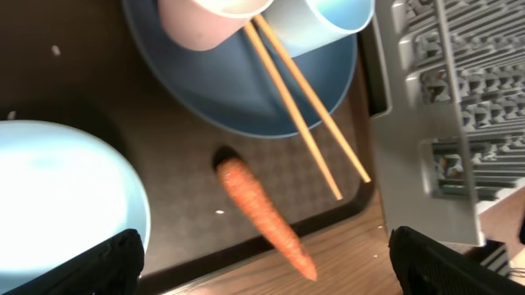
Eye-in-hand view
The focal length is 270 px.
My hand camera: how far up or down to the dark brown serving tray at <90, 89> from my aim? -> up: 26 mm
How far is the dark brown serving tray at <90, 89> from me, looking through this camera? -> 193 mm
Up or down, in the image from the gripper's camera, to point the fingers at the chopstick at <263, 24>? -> up
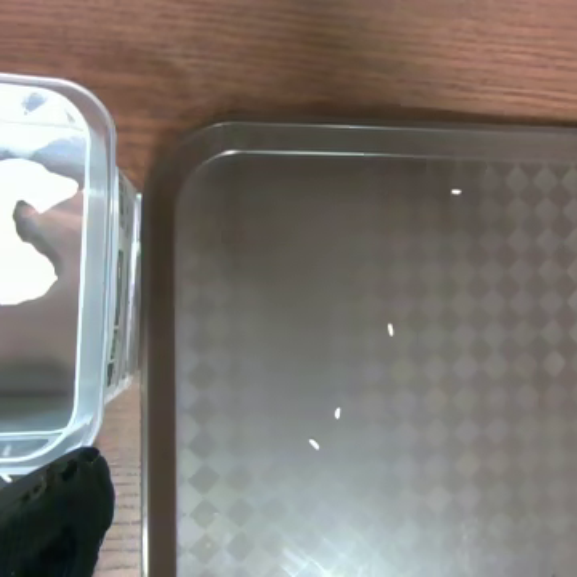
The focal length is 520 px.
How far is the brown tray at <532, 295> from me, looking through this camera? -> 300 mm
